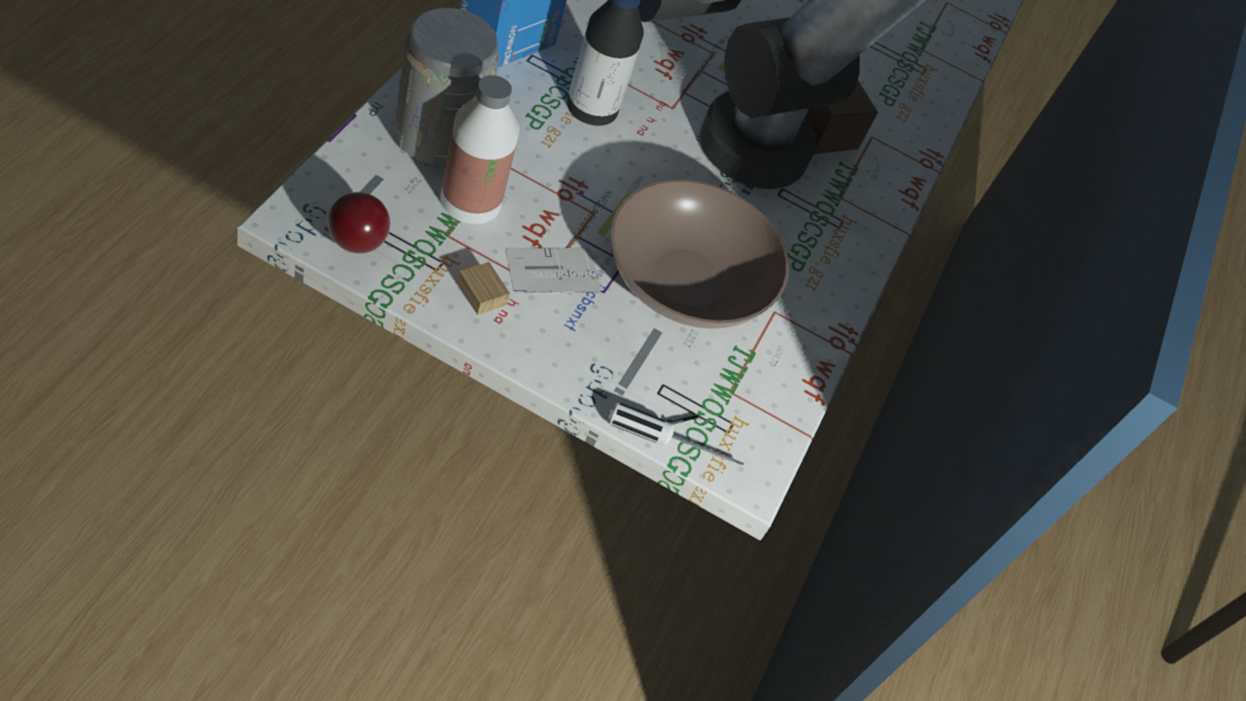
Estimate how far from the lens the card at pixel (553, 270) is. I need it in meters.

approx. 1.23 metres

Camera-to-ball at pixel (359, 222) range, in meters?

approx. 1.14 metres

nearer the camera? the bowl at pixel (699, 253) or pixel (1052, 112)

the bowl at pixel (699, 253)

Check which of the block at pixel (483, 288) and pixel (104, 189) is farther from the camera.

pixel (104, 189)

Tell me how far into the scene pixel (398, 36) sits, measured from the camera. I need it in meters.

approx. 2.40 metres

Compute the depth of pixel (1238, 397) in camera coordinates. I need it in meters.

approx. 2.38 metres

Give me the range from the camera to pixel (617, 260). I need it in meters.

approx. 1.19 metres

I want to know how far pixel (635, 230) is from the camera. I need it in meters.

approx. 1.26 metres

